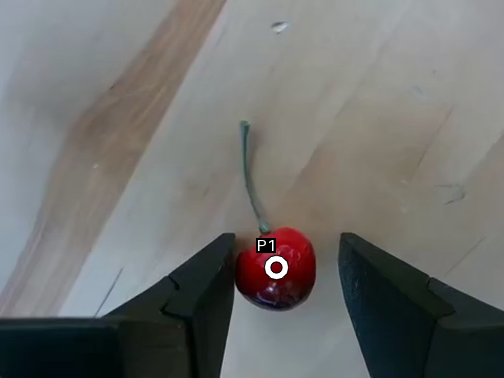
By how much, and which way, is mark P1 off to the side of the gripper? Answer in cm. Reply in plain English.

The arm's lateral step to align the jaws with mark P1 is 0.6 cm to the left.

